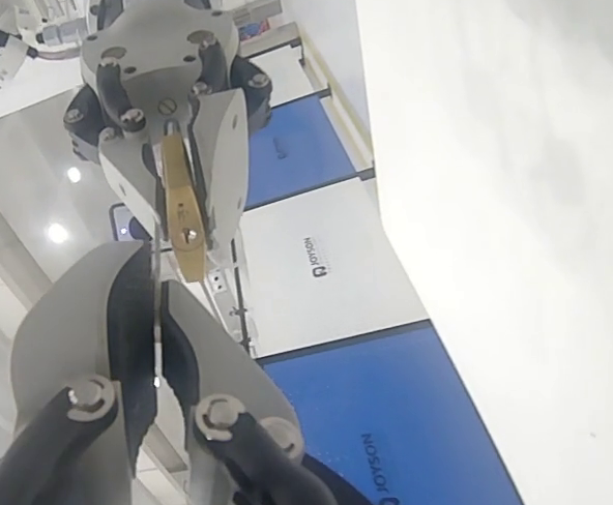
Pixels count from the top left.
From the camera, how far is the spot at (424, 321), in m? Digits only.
2.79

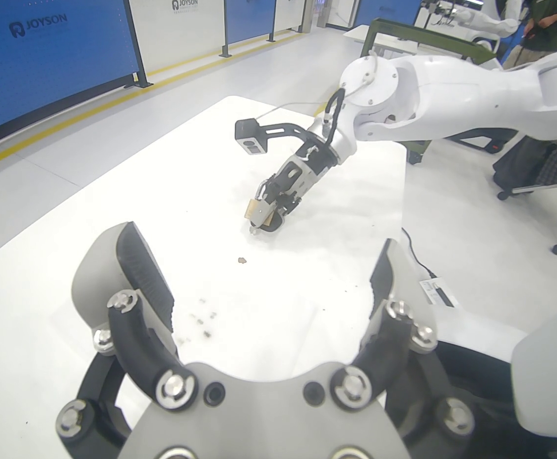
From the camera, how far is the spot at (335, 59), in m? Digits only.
3.61

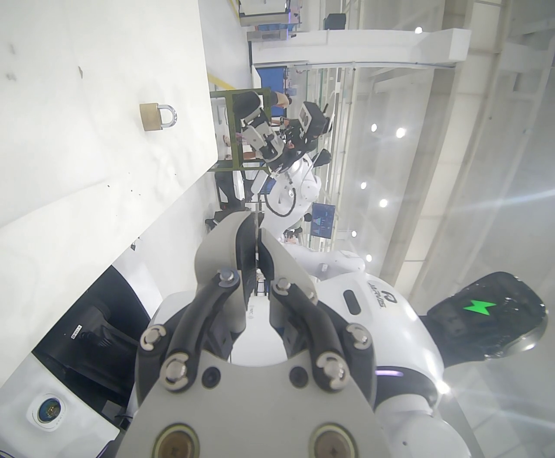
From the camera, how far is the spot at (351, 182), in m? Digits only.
5.72

